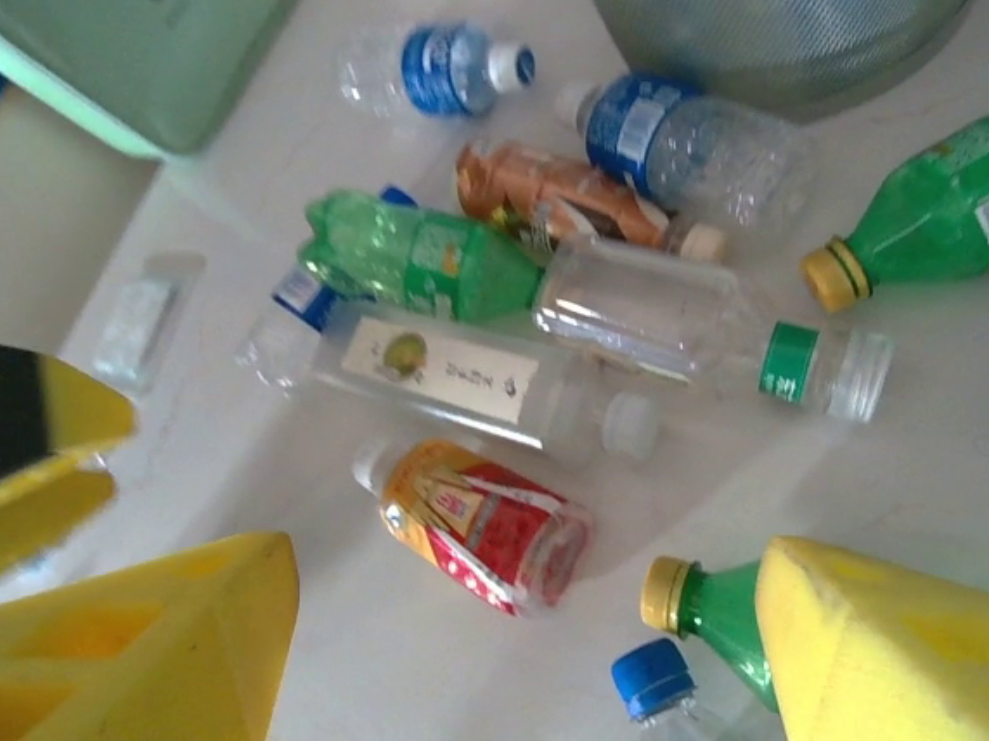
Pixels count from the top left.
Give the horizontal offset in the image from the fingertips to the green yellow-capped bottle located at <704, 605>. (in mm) My estimate is 72 mm right.
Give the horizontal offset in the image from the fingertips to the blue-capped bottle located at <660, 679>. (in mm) My estimate is 54 mm right.
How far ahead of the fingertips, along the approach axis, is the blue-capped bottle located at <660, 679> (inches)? About 4.3 in, forward only.
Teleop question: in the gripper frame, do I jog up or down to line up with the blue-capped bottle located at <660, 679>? It's down in the gripper's frame.
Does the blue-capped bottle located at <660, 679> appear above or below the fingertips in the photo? In the photo, the blue-capped bottle located at <660, 679> is below the fingertips.
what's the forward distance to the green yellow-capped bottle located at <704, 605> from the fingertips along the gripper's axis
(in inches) Looks like 4.9 in.
